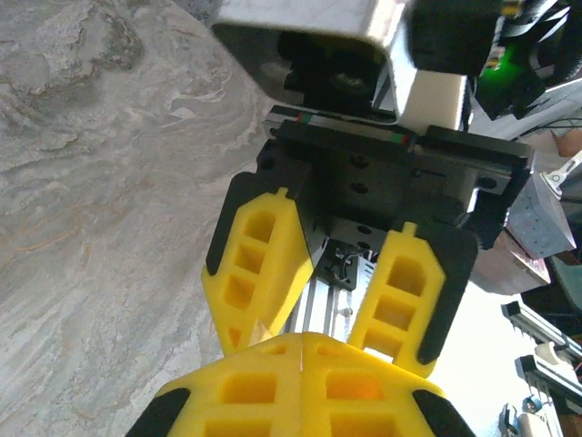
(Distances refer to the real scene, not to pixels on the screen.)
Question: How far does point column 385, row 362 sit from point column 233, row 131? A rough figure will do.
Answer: Estimated: 478 millimeters.

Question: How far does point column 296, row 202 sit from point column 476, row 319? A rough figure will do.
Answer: Estimated: 672 millimeters.

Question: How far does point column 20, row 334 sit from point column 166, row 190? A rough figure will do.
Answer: Estimated: 190 millimeters.

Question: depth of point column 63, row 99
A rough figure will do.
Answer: I'd say 375 millimeters.

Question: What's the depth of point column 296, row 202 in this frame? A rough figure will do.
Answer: The depth is 126 millimeters.

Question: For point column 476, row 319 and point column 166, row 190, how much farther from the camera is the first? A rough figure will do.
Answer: Something like 268 millimeters.

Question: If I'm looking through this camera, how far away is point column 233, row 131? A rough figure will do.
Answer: Depth: 514 millimeters.

